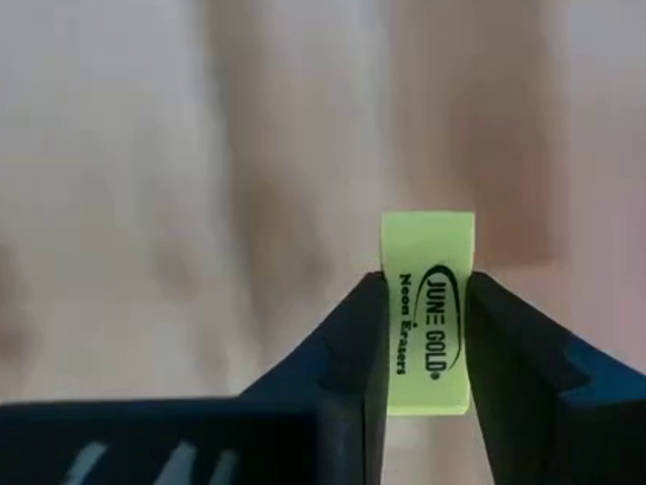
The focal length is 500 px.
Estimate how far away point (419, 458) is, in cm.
14.7
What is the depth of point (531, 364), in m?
0.067
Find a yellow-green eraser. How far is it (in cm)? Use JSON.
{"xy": [427, 238], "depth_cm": 10.1}
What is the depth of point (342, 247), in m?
0.134
